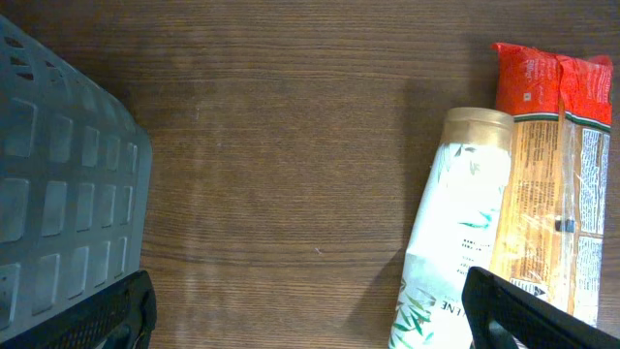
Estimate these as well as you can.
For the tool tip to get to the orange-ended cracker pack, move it 179 mm to the right, 30 mm up and 164 mm forward.
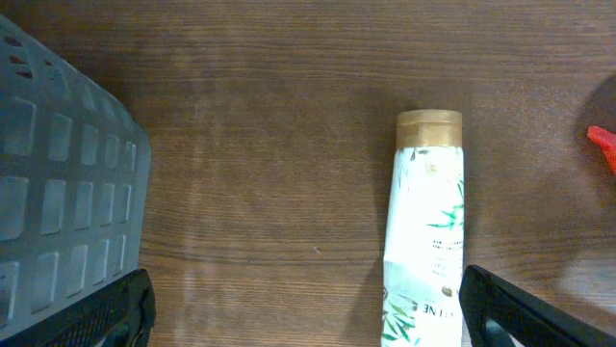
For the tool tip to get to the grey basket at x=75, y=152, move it 127 mm to the left, 8 mm up and 86 mm forward.
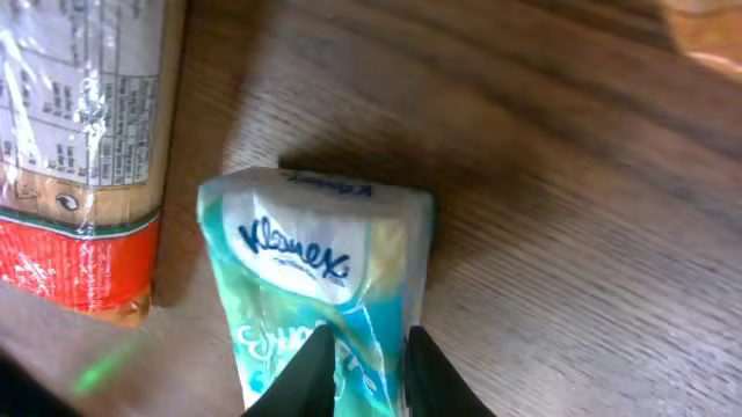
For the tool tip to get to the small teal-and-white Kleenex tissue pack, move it 10 mm to the left, 32 mm up and 3 mm back.
